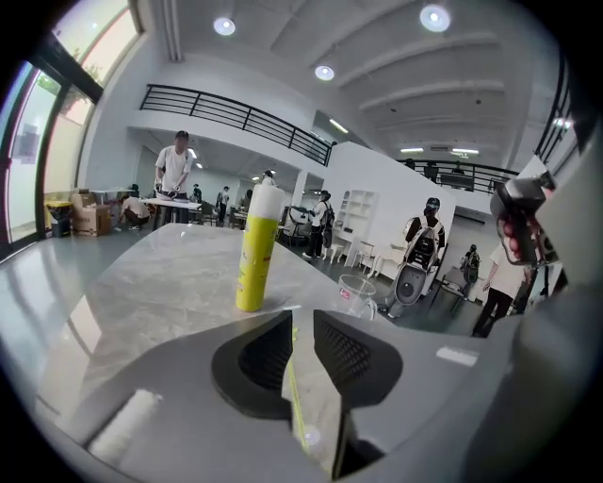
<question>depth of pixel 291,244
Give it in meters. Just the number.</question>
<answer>3.9</answer>
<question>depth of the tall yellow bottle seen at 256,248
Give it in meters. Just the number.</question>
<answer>0.2</answer>
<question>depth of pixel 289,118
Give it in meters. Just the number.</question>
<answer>3.7</answer>
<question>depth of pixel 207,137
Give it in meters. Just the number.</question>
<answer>2.7</answer>
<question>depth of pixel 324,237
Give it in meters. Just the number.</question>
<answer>3.1</answer>
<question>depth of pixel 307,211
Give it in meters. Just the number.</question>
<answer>3.9</answer>
